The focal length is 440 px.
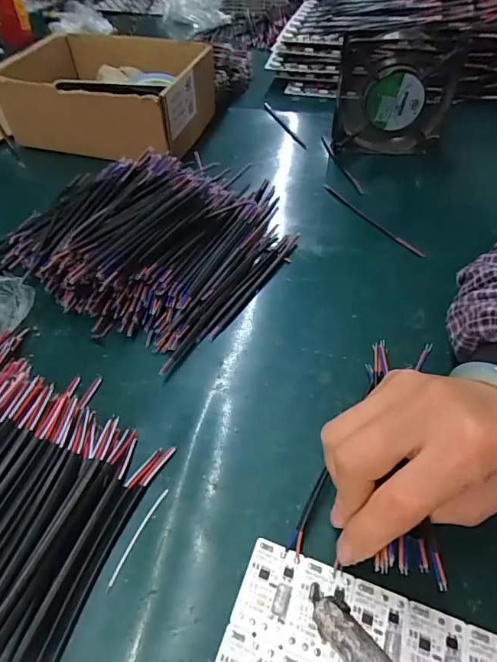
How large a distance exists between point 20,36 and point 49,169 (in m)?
0.63

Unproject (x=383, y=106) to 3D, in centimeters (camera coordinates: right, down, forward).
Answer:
(14.8, -24.7, 47.7)

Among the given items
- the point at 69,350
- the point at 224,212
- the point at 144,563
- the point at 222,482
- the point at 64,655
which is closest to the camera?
the point at 64,655

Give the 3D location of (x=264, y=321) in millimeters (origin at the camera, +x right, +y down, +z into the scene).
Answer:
(12, -8, 341)

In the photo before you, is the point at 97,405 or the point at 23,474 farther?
the point at 97,405

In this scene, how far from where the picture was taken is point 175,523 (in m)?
0.24

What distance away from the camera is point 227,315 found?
0.35 m

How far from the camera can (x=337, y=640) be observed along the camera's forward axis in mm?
164

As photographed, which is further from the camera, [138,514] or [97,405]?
[97,405]

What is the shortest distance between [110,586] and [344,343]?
8.34 inches

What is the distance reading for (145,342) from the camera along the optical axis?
0.33m

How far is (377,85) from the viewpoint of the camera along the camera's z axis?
1.523ft

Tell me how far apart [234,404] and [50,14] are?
4.115 ft

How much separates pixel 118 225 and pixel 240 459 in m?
0.21

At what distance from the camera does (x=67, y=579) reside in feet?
0.71

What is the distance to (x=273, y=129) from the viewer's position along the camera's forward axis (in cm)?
57.7

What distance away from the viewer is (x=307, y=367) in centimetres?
31.2

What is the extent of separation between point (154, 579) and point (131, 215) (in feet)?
0.86

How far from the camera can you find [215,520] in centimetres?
24.5

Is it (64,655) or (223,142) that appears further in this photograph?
(223,142)

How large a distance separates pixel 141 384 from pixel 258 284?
12.9 centimetres

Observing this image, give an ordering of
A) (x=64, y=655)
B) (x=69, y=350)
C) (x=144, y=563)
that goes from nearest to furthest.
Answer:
(x=64, y=655)
(x=144, y=563)
(x=69, y=350)

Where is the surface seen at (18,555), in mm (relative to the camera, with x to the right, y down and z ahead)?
(-111, 108, 215)
